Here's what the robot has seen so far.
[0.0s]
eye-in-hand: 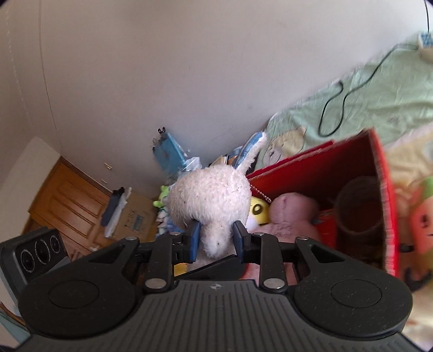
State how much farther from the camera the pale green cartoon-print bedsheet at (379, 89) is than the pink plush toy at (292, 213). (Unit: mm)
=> about 60 millimetres
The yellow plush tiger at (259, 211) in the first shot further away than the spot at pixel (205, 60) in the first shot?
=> nope
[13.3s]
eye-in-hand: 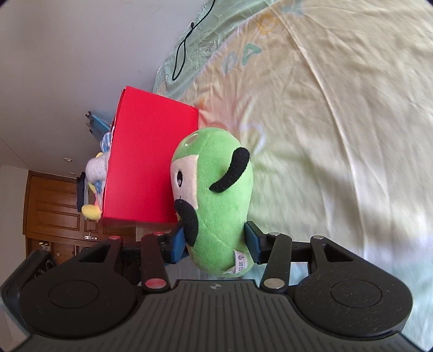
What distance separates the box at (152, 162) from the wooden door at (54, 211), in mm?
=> about 2758 millimetres
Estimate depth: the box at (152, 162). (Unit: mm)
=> about 257 millimetres
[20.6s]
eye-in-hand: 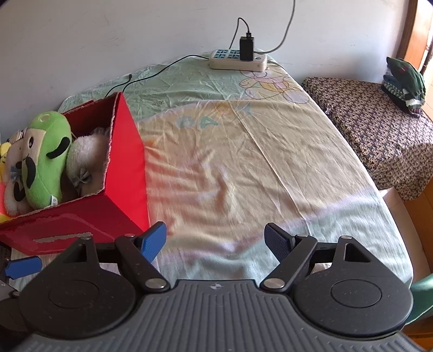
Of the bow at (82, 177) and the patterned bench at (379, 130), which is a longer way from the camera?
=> the patterned bench
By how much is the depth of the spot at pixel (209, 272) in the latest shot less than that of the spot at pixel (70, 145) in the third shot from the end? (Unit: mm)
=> 1369 millimetres
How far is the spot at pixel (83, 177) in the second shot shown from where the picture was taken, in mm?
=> about 1324 millimetres
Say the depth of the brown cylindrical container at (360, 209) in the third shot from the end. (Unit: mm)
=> about 234 millimetres
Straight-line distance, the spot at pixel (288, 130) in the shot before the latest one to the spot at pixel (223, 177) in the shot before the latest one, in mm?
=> about 84 millimetres
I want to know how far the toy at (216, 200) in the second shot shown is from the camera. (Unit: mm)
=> about 125 millimetres
